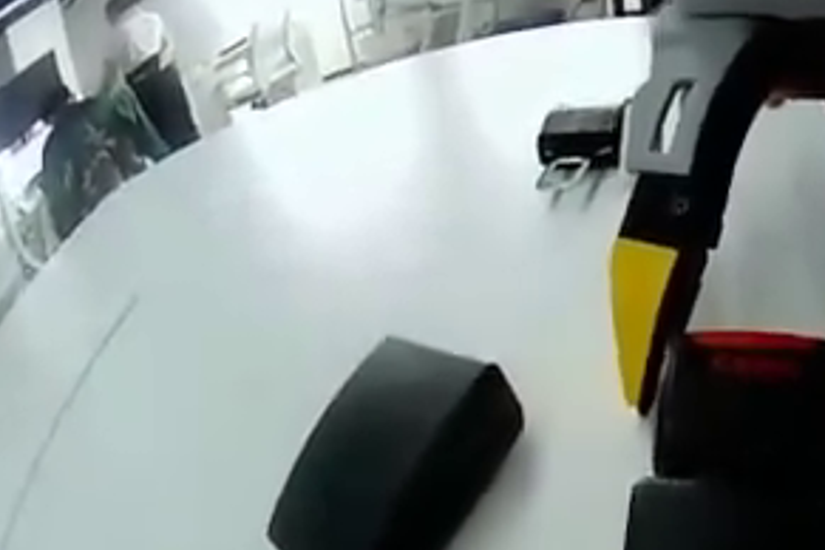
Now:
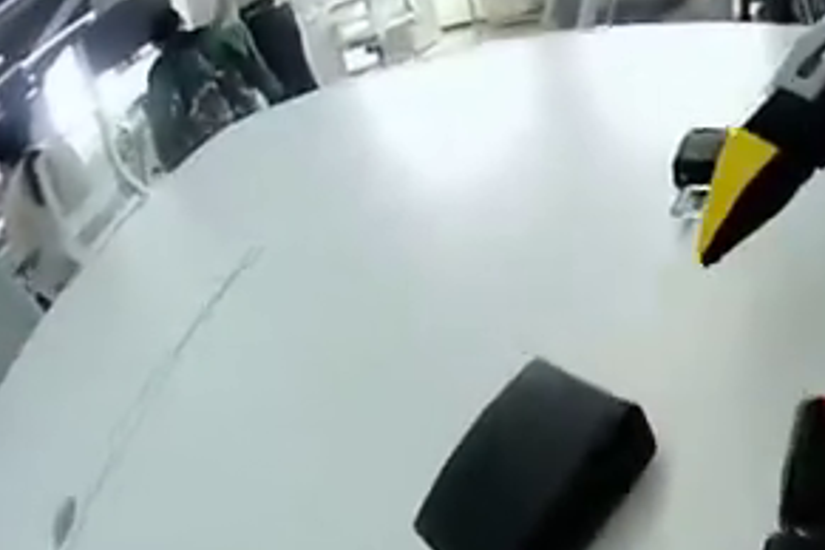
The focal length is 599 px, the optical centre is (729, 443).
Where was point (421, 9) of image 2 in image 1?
[302, 59]
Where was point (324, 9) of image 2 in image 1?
[209, 68]
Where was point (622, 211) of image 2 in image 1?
[486, 199]
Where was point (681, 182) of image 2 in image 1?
[547, 158]
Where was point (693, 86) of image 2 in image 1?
[560, 79]
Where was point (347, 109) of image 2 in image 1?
[228, 150]
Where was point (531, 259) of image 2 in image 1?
[395, 257]
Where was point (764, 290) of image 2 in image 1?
hidden
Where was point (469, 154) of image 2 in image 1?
[338, 172]
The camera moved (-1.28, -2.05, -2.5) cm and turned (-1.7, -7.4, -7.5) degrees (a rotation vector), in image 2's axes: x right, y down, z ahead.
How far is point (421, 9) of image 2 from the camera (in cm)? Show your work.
Same point in image 1: (302, 59)
Lens distortion: too large to triangulate
Depth ≈ 260.3 cm
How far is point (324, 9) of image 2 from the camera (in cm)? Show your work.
Same point in image 1: (209, 68)
Lens distortion: too large to triangulate
Depth ≈ 221.9 cm
